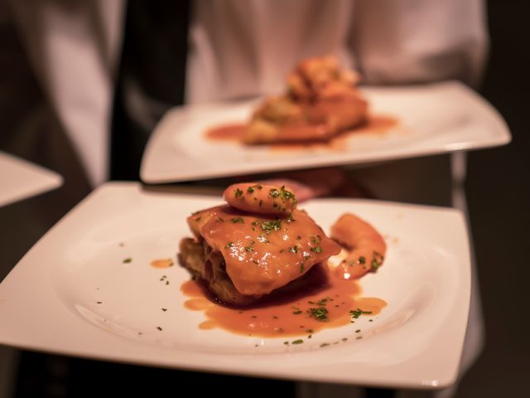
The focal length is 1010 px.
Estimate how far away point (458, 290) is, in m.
0.511
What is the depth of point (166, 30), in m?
0.903
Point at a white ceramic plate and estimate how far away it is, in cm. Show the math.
Location: (408, 139)
Edge pixels: (145, 154), (500, 117)
Size in pixels = √((500 − 145)² + (154 − 117)²) = 357 px
Physical size ≈ 27.0 cm
Distance from the camera = focal length × physical size / size in pixels = 1010 × 27.0 / 357 = 76.4 cm
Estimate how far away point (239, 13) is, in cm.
91.6
